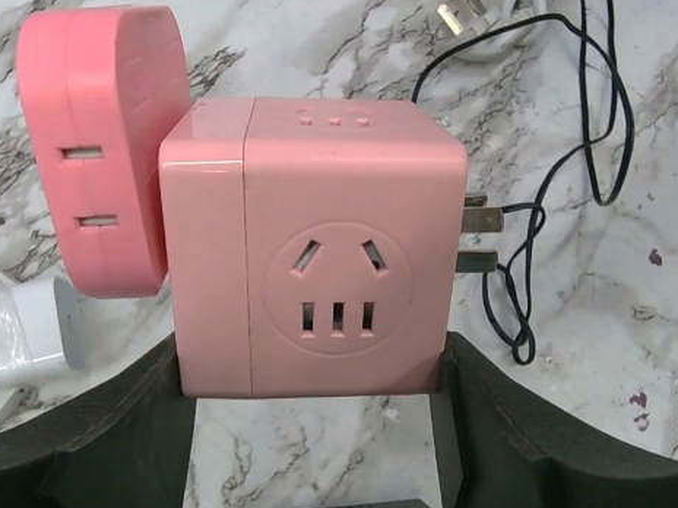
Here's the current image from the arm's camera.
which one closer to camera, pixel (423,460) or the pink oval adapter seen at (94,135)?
The pink oval adapter seen at (94,135) sits closer.
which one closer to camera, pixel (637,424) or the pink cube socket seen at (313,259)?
The pink cube socket seen at (313,259) sits closer.
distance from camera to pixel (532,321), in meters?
Its depth is about 0.301 meters.
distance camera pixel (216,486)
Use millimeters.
About 269 millimeters from the camera.
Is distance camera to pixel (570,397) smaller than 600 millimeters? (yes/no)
Yes
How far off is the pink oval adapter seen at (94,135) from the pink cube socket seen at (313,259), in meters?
It comes to 0.045 meters.
